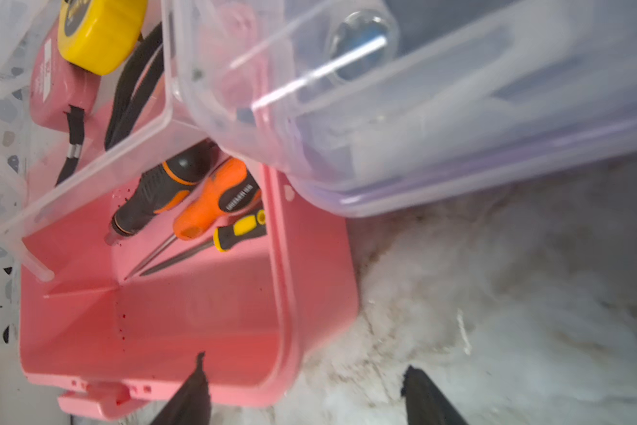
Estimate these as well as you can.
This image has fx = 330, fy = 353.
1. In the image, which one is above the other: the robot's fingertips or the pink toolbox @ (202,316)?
the pink toolbox @ (202,316)
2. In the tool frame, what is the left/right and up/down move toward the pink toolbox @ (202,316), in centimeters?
8.1 centimeters left, 9.2 centimeters down
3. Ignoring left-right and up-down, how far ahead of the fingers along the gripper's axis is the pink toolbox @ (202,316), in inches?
4.7 inches
